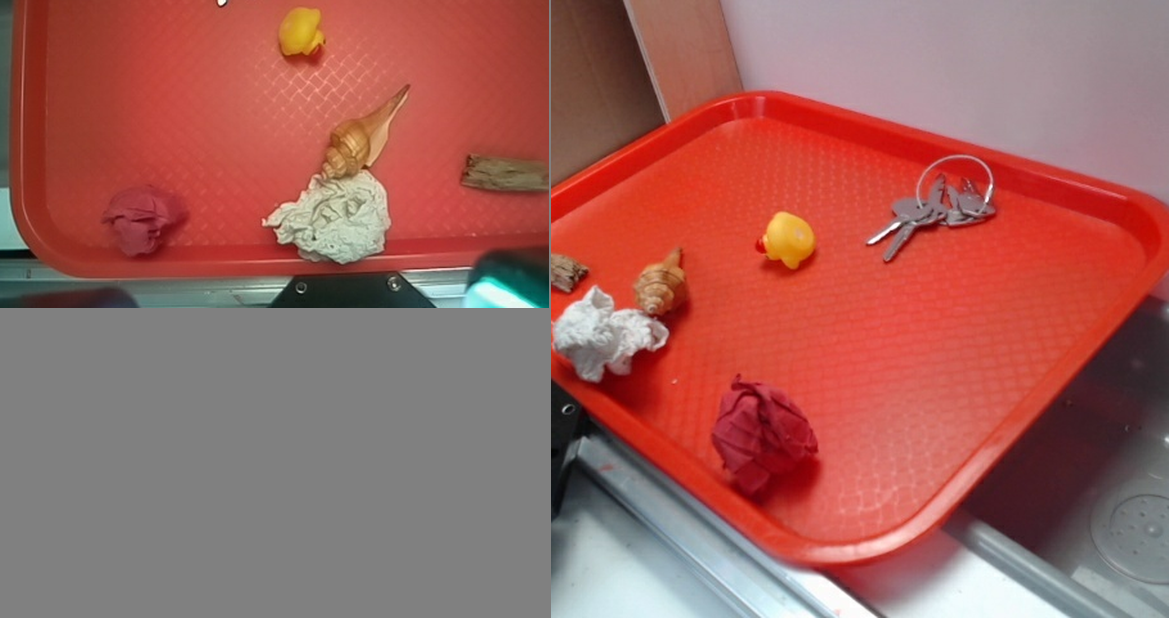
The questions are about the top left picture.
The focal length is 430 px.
how wide the yellow duck located at (300, 31) is?
A) 1.7 centimetres B) 4.7 centimetres C) 2.8 centimetres D) 7.8 centimetres
Answer: C
The crumpled white paper located at (332, 216) is how far from the camera?
A) 24.6 centimetres B) 12.5 centimetres C) 3.3 centimetres D) 6.4 centimetres
Answer: A
